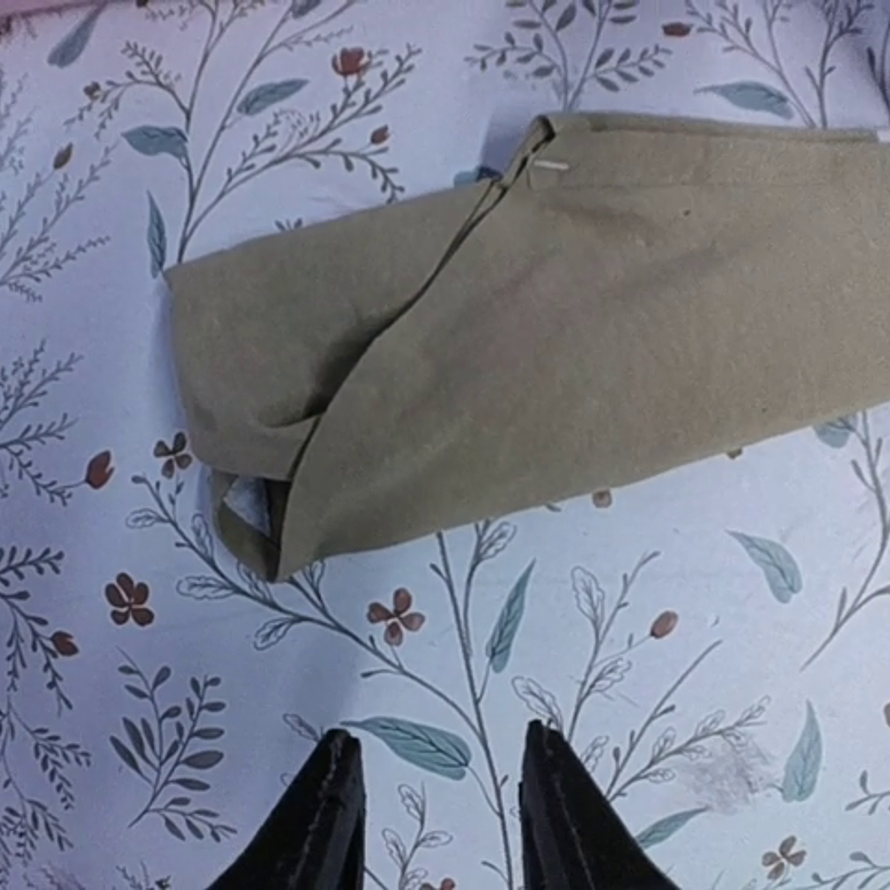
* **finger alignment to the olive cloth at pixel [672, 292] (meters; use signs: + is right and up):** 0.056, 0.056
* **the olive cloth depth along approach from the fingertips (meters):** 0.085
